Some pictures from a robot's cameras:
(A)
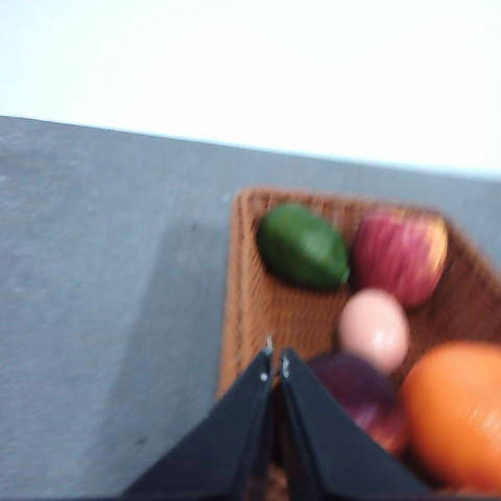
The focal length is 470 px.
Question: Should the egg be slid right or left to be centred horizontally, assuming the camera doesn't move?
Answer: Left.

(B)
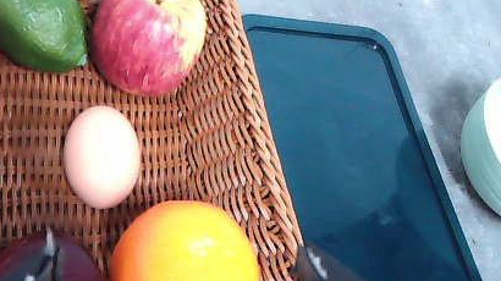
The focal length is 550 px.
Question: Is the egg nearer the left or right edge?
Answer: Left.

